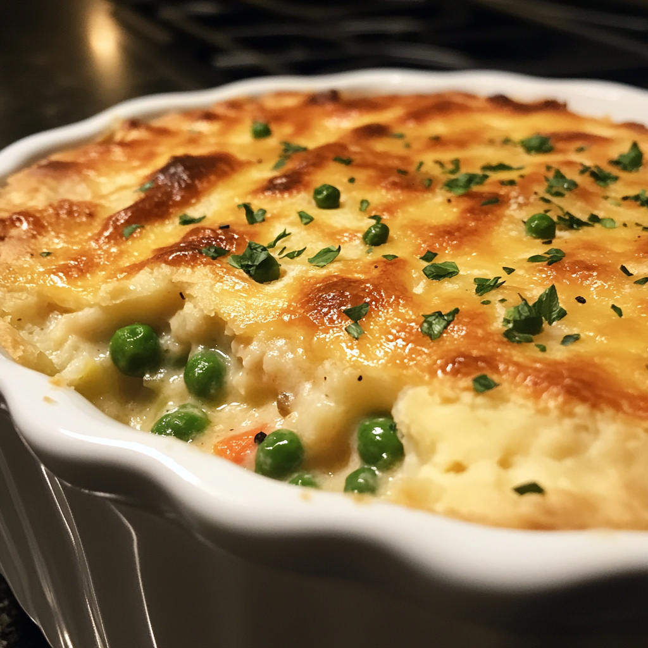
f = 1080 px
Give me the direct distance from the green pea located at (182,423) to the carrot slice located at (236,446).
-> 1.1 cm.
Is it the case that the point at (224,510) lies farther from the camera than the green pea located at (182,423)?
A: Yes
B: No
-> B: No
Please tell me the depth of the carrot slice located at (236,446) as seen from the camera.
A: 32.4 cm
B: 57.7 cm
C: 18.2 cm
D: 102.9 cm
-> C: 18.2 cm
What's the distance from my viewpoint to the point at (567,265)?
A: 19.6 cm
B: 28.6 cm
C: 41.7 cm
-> A: 19.6 cm
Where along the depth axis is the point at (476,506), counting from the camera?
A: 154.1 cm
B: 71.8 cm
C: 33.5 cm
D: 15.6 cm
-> D: 15.6 cm
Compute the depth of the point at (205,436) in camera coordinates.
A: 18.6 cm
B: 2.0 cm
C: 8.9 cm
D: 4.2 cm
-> A: 18.6 cm
